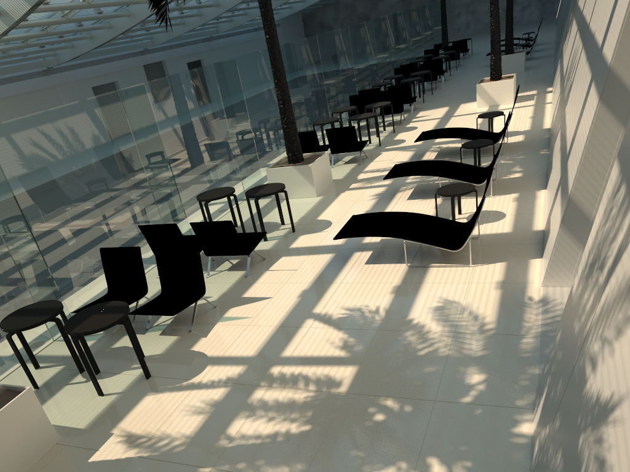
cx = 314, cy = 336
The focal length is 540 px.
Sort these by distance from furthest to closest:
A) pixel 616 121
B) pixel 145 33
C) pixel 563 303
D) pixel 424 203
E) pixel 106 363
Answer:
pixel 145 33 > pixel 424 203 > pixel 106 363 > pixel 563 303 > pixel 616 121

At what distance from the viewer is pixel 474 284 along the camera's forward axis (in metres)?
6.40

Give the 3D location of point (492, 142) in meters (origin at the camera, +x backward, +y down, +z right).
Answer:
(-9.91, -3.57, 3.28)

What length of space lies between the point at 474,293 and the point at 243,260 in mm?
3760

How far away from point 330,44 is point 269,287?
10282mm

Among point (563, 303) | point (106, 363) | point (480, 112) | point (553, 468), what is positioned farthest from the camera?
point (480, 112)

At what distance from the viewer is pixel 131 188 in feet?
27.4

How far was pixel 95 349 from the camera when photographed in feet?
22.0

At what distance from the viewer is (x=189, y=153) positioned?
31.7 feet

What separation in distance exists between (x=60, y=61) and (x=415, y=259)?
18956 millimetres

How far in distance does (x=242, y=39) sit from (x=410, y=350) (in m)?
33.8

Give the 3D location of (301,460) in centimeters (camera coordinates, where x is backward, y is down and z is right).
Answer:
(-435, 101, -11)

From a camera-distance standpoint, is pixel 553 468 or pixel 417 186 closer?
pixel 553 468

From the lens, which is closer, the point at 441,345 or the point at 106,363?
the point at 441,345

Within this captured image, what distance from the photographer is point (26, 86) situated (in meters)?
19.7

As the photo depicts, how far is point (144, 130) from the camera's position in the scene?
8.22m

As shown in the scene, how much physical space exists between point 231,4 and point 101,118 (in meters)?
18.3

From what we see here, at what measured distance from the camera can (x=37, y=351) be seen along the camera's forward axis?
272 inches

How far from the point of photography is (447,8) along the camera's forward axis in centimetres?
4018

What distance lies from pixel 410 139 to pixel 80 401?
430 inches

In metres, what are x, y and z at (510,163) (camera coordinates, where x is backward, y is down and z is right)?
(-10.27, -3.30, 3.75)

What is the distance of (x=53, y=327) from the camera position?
22.9ft

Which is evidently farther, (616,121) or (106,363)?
(106,363)
